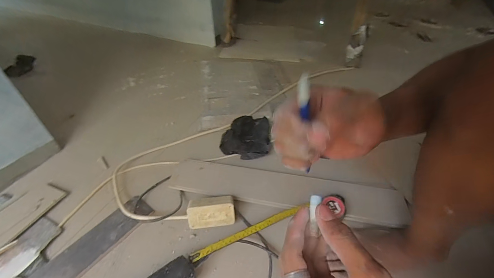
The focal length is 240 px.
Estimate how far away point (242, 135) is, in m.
0.751
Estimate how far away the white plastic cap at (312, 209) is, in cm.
22.6
